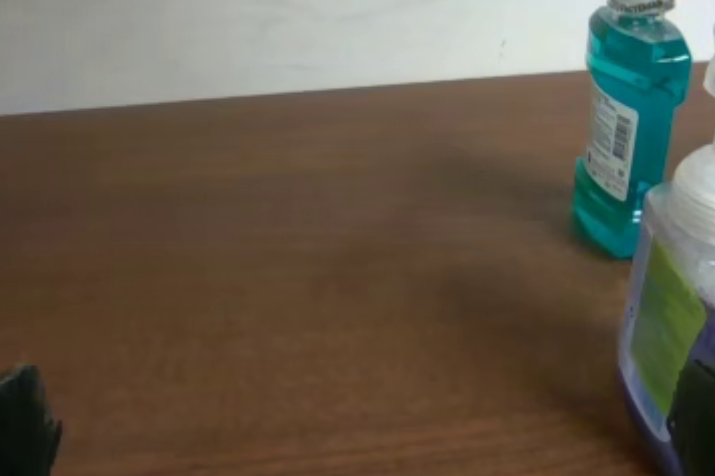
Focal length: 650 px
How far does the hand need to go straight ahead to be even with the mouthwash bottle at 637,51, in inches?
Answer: approximately 10.0 in
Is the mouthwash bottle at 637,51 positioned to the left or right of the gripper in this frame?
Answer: right
